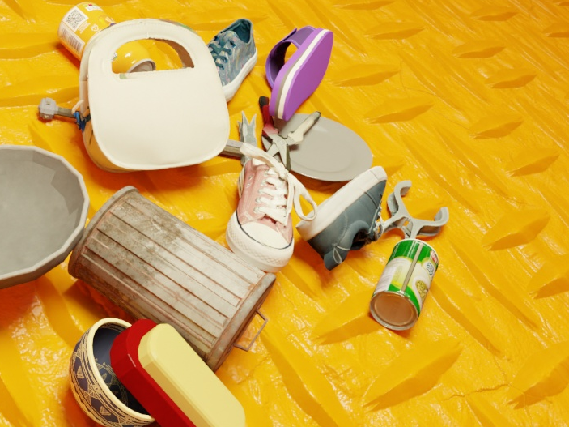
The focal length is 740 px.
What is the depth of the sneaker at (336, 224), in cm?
104.5
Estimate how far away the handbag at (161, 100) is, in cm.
98.5
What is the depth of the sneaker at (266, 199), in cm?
94.8
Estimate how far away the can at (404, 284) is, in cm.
100.6
